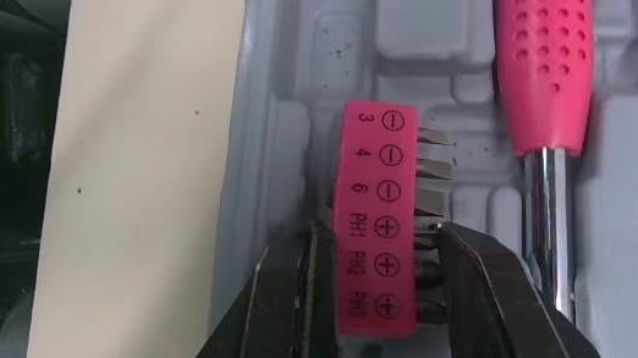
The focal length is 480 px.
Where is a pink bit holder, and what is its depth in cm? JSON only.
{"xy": [380, 164], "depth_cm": 9.8}
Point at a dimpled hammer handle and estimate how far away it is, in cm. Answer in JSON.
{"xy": [553, 17], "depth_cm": 10.4}
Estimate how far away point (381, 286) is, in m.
0.092
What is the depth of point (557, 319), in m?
0.066
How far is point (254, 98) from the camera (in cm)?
11.3
